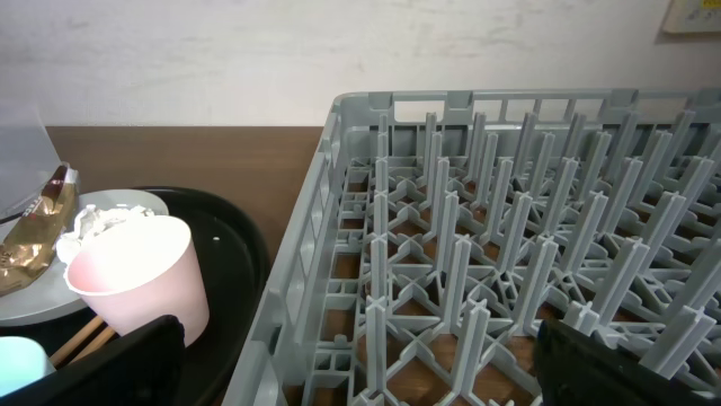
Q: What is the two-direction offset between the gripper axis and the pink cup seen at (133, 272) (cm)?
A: Move the gripper 17.5cm left and 9.5cm down.
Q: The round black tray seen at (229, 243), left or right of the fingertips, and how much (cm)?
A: Something like 13.6cm left.
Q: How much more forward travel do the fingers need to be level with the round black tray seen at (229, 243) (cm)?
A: Roughly 25.9cm.
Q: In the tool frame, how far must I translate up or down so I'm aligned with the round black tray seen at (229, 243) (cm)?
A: Move 12.8cm down.
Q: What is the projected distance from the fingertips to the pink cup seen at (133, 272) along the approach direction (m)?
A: Still 0.160m.
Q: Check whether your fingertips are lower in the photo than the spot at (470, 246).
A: Yes.
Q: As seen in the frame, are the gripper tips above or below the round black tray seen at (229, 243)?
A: The gripper tips appear below the round black tray seen at (229, 243) in the frame.
